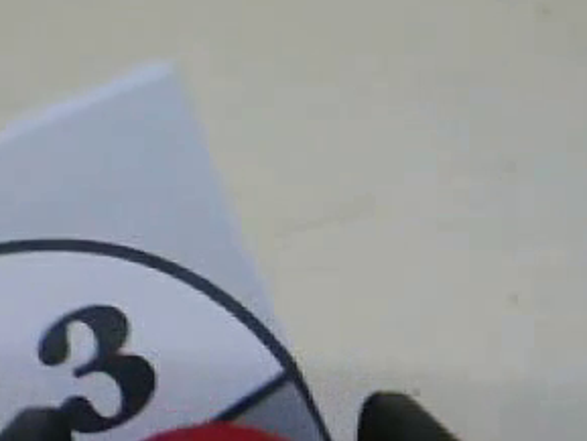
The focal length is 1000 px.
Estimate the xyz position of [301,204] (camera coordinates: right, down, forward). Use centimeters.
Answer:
(0.1, -0.3, 18.9)

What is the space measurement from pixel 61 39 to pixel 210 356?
6.8 centimetres

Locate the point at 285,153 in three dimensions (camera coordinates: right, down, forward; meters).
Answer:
(-0.002, -0.013, 0.191)

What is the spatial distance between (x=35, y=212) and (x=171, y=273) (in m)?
0.028

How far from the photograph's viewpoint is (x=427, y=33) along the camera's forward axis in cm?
19.9

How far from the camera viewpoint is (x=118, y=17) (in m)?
0.194

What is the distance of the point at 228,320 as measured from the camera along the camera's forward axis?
0.184 metres

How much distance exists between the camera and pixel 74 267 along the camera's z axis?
0.600 feet

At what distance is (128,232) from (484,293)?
0.066 m

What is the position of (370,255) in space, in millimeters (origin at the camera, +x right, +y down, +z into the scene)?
(14, 6, 189)

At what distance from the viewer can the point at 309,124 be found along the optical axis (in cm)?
19.3

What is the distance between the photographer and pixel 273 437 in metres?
0.106

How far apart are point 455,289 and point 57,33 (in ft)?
0.295

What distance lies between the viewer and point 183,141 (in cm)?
18.9

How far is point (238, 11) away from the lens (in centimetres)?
19.6

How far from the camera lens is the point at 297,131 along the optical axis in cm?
19.2

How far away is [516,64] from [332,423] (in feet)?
0.253

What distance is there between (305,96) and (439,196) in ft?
0.103
